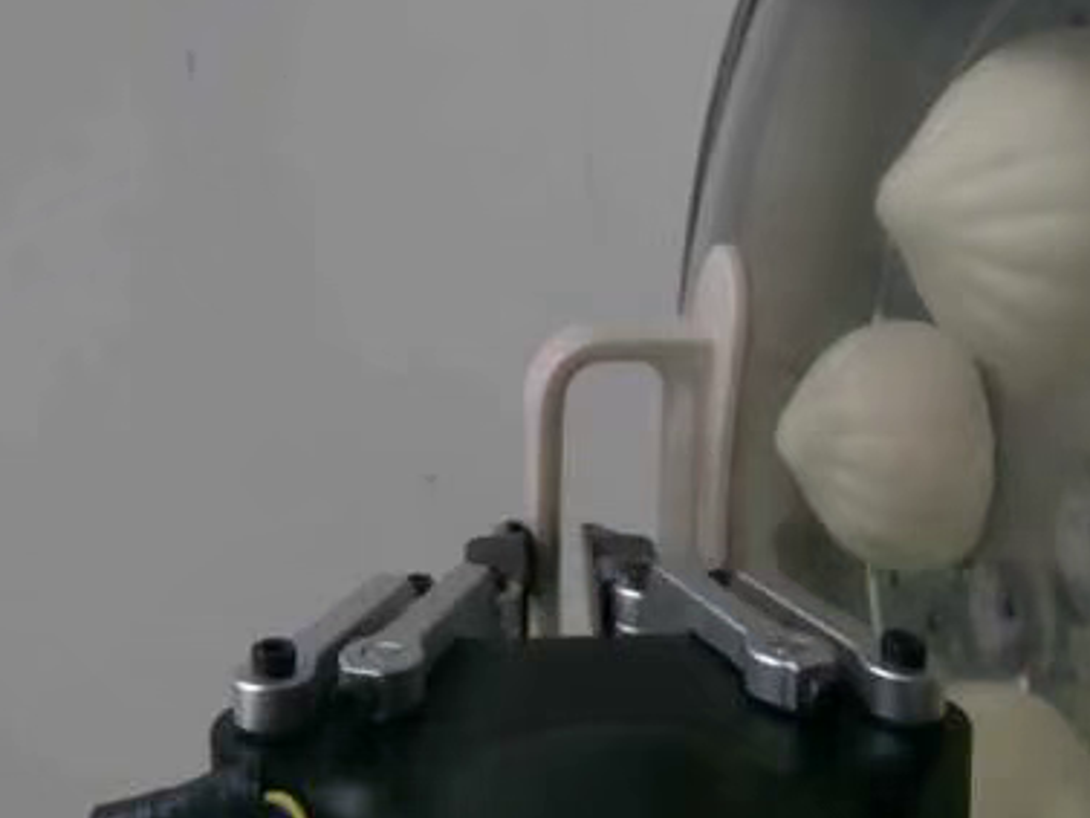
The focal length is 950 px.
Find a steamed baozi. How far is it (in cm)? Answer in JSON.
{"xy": [883, 426], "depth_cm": 27.5}
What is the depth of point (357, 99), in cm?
51.3
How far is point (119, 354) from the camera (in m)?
0.53
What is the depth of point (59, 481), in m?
0.53
